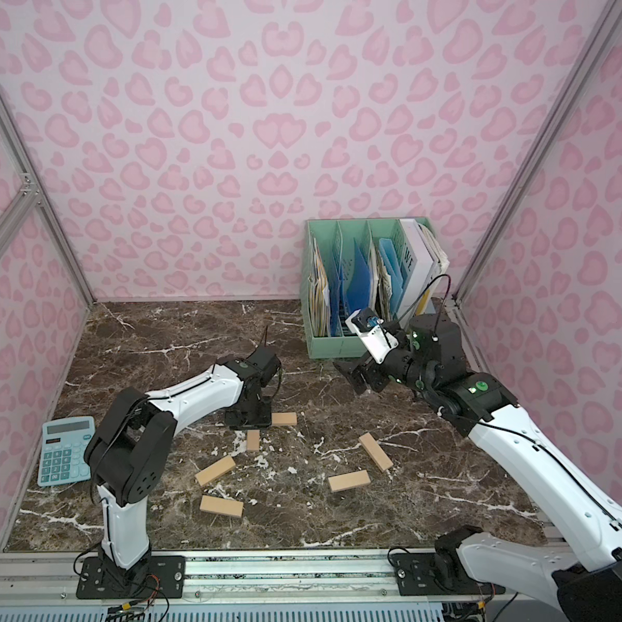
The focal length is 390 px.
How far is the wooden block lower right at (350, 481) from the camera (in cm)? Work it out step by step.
Endpoints: (329, 485), (370, 477)
Physical span: about 9.5 cm
Span in pixels = sqrt((370 - 329)^2 + (485 - 477)^2) = 42 px
Depth = focal length * physical span / span in pixels = 390 * 9.5 / 42 = 88.2 cm
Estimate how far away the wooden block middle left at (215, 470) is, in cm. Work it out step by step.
Endpoints: (197, 481), (233, 459)
Physical span: about 9.2 cm
Span in pixels = sqrt((233 - 197)^2 + (481 - 459)^2) = 42 px
Depth = focal length * physical span / span in pixels = 390 * 9.2 / 42 = 85.4 cm
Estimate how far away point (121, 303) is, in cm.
123.5
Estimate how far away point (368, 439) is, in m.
0.925
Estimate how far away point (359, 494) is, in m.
0.854
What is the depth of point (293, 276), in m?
1.210
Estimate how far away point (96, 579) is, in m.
0.744
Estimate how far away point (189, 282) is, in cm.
122.9
